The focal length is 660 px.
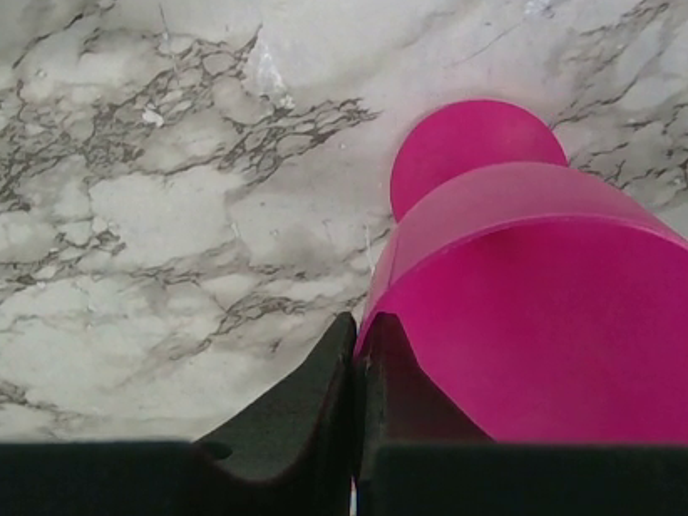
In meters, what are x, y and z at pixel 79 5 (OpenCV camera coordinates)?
(-0.103, -0.099, 0.263)

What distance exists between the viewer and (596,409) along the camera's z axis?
0.164 m

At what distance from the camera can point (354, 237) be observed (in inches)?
11.33

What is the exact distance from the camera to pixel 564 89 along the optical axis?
0.872 ft

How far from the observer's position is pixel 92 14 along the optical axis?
0.264 m

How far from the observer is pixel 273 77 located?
269 millimetres

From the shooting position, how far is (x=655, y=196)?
27.8 centimetres

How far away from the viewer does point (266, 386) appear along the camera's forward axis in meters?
0.311

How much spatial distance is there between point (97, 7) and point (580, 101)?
19.8 cm

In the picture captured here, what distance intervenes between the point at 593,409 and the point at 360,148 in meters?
0.151

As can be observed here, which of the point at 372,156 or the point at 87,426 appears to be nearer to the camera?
the point at 372,156

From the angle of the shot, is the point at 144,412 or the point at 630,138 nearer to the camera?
the point at 630,138

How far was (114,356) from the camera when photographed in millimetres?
308

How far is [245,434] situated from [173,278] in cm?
22.5

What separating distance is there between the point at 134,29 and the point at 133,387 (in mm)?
159

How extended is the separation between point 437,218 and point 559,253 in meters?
0.061

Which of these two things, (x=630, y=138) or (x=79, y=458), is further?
(x=630, y=138)

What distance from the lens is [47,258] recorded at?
29.5 centimetres

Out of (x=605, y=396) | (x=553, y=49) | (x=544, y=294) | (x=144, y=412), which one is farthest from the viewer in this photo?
(x=144, y=412)

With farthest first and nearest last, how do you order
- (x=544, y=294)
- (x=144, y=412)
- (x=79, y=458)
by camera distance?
(x=144, y=412), (x=544, y=294), (x=79, y=458)

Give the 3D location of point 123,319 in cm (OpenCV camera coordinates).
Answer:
(-9.8, 2.7, 30.3)

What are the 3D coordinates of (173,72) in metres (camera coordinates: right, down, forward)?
(-0.069, -0.075, 0.269)

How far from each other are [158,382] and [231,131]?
4.82 inches
